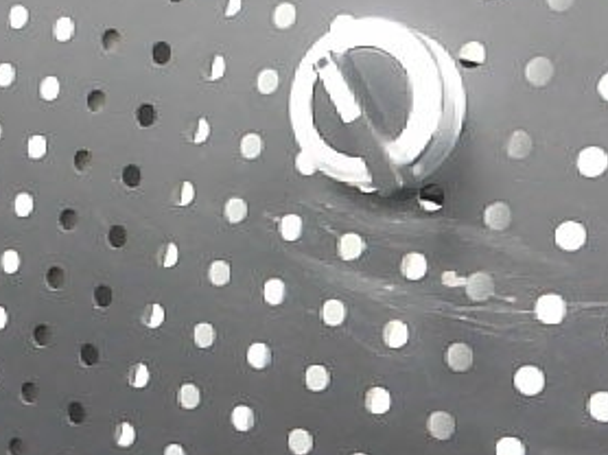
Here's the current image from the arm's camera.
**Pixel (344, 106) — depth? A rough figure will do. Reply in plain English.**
I'd estimate 0.22 meters.

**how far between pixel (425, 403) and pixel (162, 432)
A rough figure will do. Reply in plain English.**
About 0.07 meters, straight-line.

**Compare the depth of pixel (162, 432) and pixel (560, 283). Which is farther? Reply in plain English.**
I'd go with pixel (162, 432).

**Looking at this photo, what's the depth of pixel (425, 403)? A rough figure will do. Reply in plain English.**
It's about 0.23 meters away.

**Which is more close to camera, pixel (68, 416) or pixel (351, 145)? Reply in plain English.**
That's pixel (351, 145).

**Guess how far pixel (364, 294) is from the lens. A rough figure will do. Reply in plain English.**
I'd estimate 0.24 meters.

